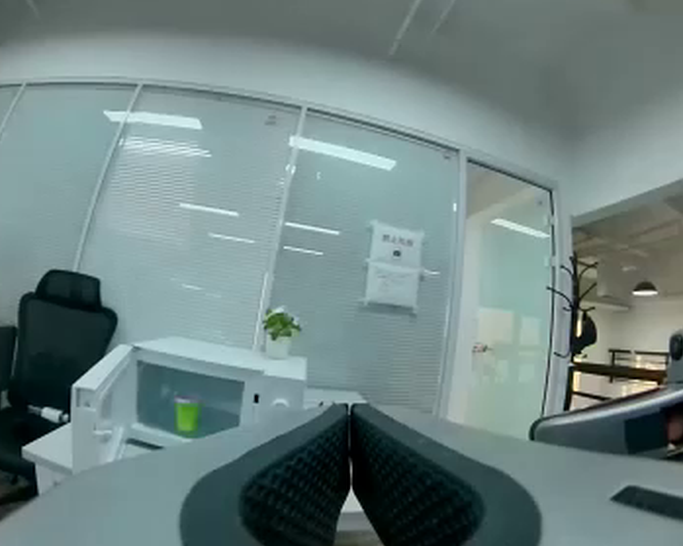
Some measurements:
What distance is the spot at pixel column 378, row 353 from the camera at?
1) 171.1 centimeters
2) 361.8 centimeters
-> 1)
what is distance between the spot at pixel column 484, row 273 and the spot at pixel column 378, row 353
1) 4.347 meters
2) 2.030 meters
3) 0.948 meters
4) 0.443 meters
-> 3)
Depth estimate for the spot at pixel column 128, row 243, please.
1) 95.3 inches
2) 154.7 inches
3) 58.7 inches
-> 3)
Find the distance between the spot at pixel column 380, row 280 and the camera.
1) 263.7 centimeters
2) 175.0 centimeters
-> 2)
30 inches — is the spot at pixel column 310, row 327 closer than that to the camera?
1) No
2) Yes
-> 1)
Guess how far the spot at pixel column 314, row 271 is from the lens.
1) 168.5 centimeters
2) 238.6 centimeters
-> 1)
